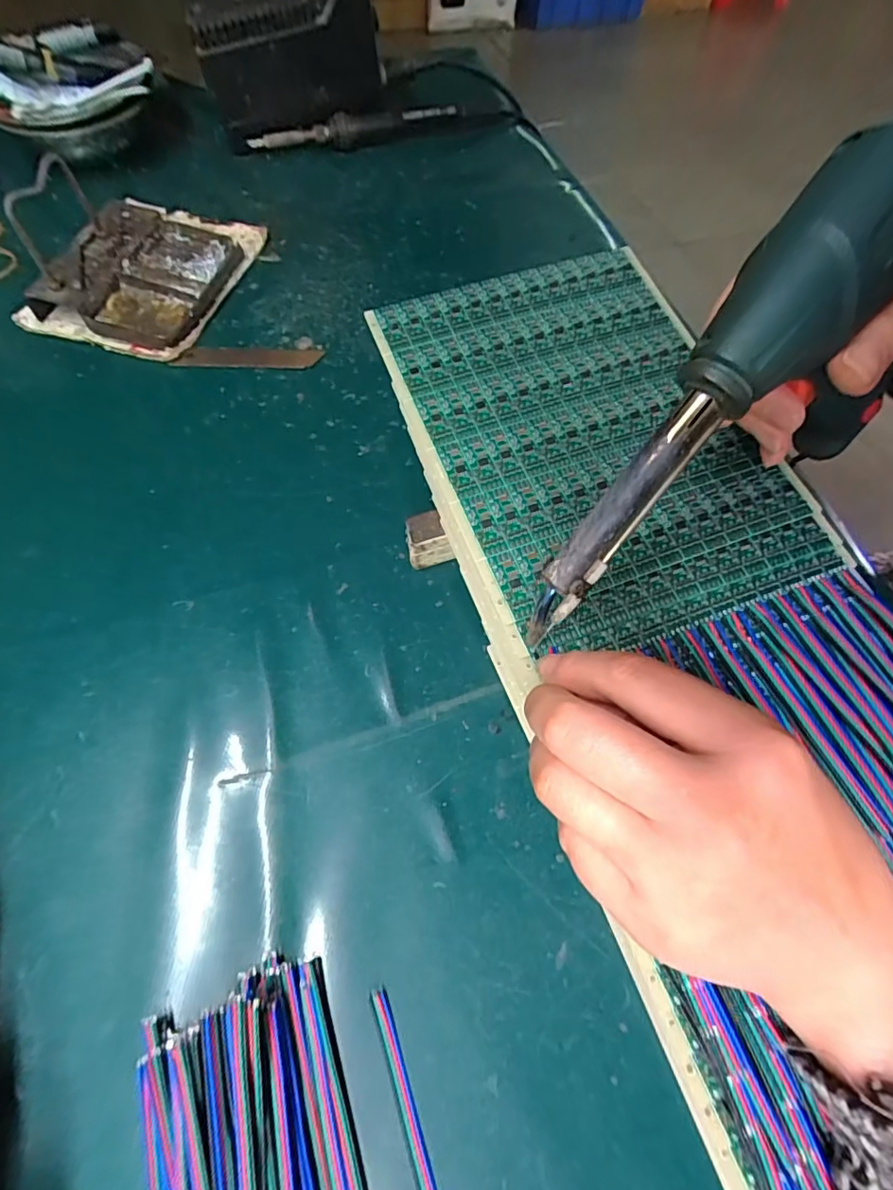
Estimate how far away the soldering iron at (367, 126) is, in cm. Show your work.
Edge pixels: (245, 140), (520, 117)
Physical size across the view ≈ 23.9 cm
Size in pixels = √((520 - 245)² + (140 - 117)²) = 276 px
Focal length ≈ 540 px
Depth = focal length · physical size / size in pixels = 540 · 23.9 / 276 = 46.8 cm
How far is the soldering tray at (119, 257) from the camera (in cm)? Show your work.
Edge pixels: (3, 200), (238, 283)
Physical size across the view ≈ 17.0 cm
Size in pixels = √((238 - 3)² + (283 - 200)²) = 249 px
Depth = focal length · physical size / size in pixels = 540 · 17.0 / 249 = 36.9 cm
